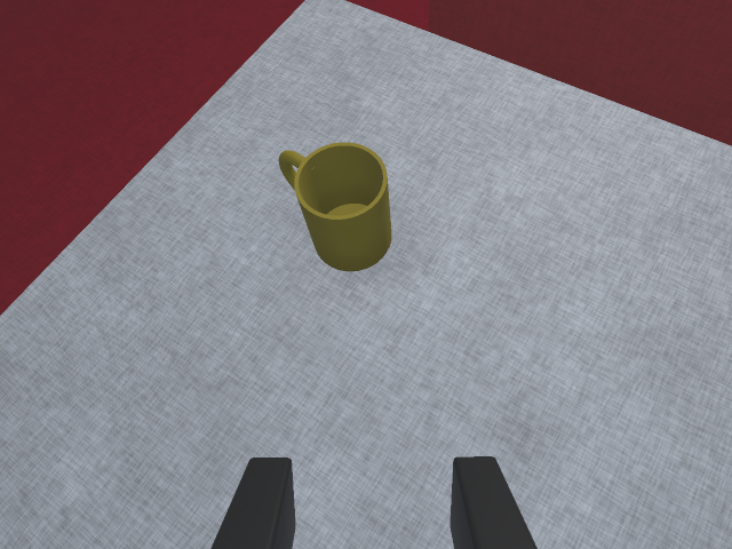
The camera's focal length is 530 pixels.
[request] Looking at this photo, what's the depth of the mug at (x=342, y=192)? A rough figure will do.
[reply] Approx. 17 inches
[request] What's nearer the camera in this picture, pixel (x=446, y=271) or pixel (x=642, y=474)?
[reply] Pixel (x=642, y=474)
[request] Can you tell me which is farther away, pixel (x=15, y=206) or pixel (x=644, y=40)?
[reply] Pixel (x=15, y=206)
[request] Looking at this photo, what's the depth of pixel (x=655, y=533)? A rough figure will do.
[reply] Approx. 13 inches
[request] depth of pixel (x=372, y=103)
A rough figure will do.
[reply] Approx. 20 inches
